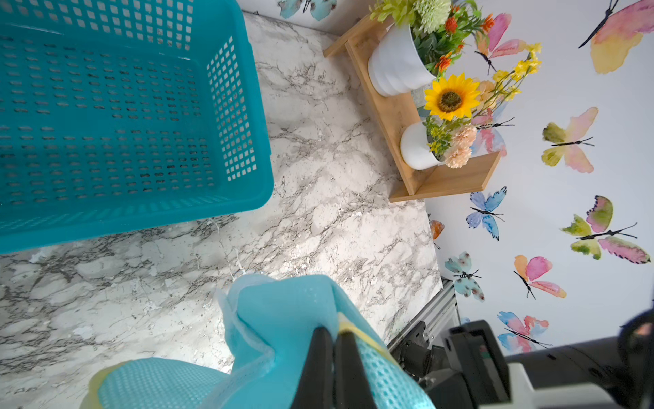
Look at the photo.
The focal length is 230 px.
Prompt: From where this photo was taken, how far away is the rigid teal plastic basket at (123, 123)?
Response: It's about 0.290 metres away.

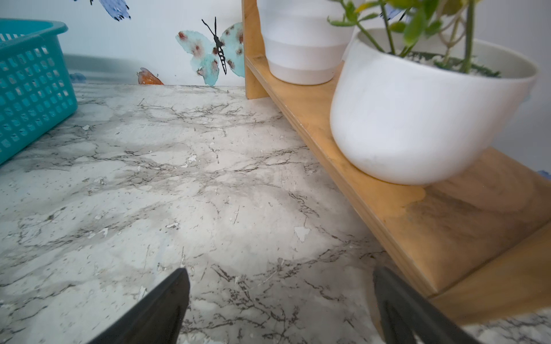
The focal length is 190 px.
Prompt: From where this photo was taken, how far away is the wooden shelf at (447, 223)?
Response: It's about 0.119 metres away.

